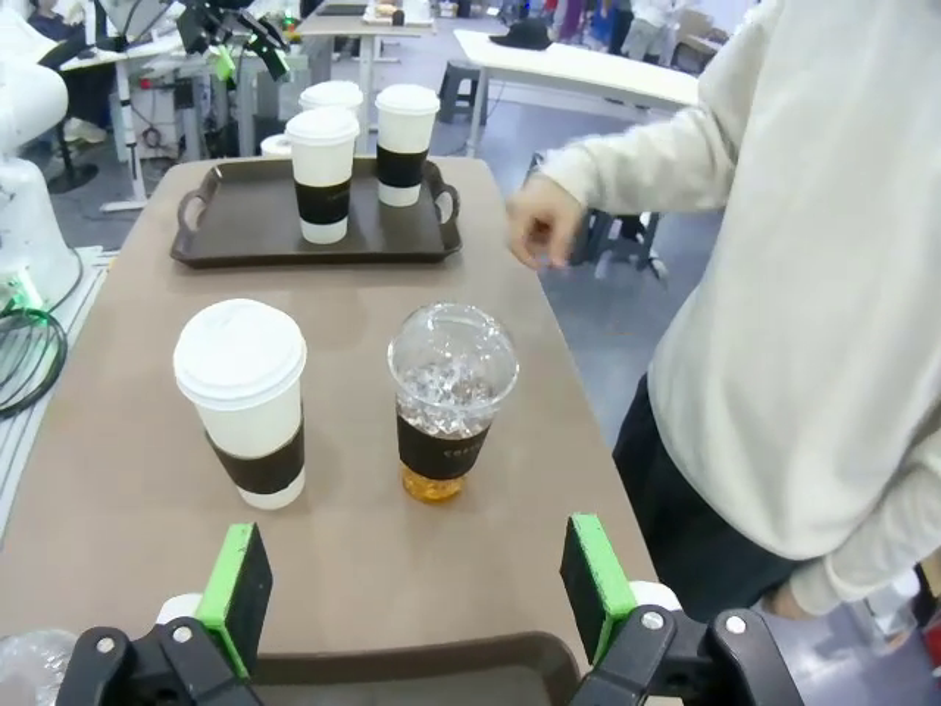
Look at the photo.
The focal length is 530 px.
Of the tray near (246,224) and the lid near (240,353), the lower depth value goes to the lid.
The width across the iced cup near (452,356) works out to 8.2 centimetres.
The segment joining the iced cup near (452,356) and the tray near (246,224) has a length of 52.1 centimetres.
